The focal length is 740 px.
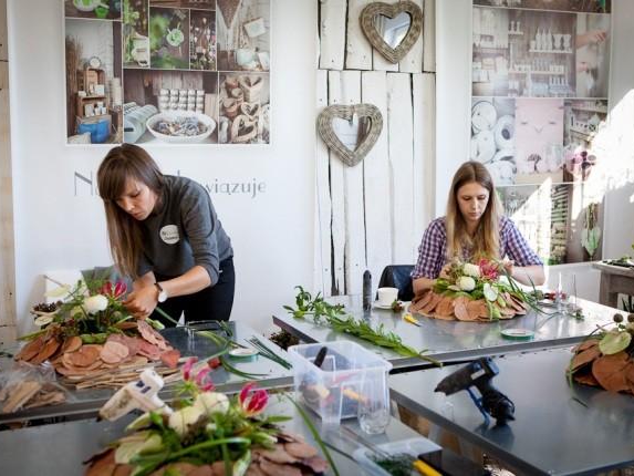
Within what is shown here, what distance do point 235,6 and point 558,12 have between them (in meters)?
2.43

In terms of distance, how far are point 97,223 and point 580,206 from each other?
3491 mm

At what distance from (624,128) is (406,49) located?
1.96 metres

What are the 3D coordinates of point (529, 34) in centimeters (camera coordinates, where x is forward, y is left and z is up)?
(524, -150, 144)

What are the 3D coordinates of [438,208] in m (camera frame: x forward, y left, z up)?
(5.01, -0.82, 0.20)

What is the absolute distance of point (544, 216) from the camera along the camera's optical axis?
5.44 metres

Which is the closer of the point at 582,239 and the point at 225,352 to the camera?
the point at 225,352

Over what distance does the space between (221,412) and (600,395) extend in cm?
120

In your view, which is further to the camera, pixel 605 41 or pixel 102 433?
pixel 605 41

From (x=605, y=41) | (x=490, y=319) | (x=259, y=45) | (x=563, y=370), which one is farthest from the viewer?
(x=605, y=41)

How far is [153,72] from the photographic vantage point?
4.21 metres

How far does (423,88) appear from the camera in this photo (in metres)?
4.92

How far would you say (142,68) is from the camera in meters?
4.19

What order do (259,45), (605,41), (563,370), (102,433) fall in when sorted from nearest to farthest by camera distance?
(102,433)
(563,370)
(259,45)
(605,41)

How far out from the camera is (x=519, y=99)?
5254mm

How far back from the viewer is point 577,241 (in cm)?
557

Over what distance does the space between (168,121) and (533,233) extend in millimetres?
2777

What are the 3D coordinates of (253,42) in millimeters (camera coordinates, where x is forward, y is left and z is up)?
(4425, 379, 1172)

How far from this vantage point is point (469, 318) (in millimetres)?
3058

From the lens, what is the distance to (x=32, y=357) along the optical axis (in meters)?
2.36

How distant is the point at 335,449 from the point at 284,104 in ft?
10.6

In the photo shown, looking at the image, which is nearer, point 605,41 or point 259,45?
point 259,45

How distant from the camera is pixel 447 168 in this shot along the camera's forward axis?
5016mm
